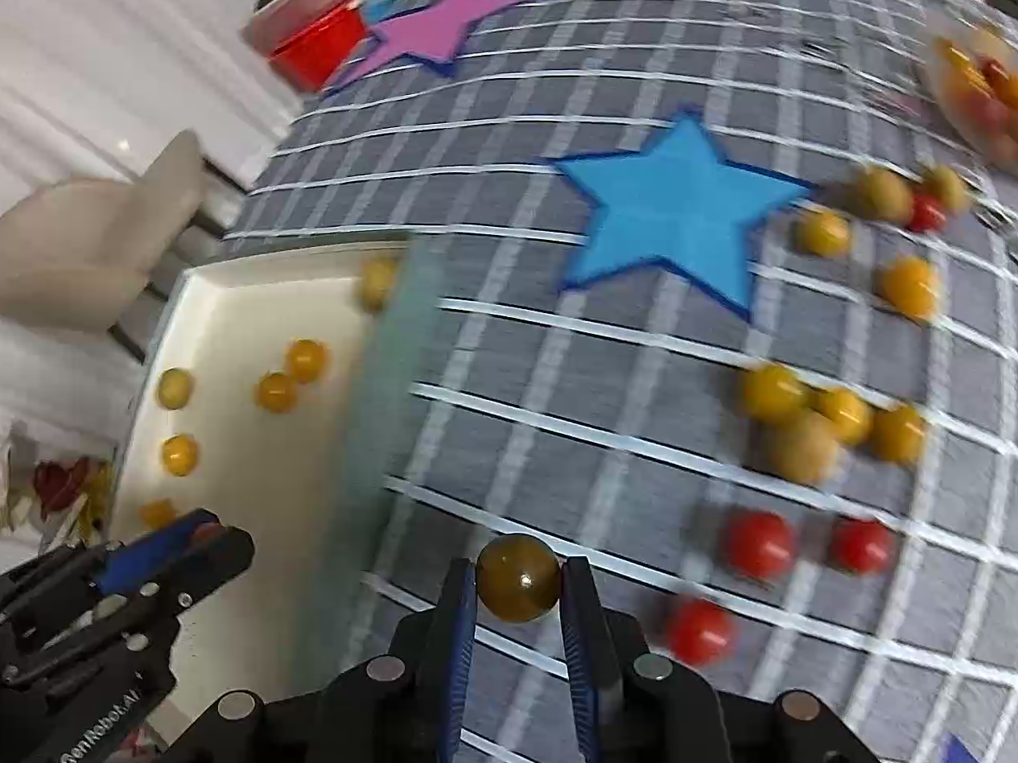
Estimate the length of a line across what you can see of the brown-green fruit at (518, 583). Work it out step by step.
Real size ~ 2.3 cm
Edges: (518, 534), (518, 623)
Size in the image = 623 - 534 = 89 px
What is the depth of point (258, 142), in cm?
128.4
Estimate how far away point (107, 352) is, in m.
1.144
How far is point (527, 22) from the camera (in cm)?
27.6
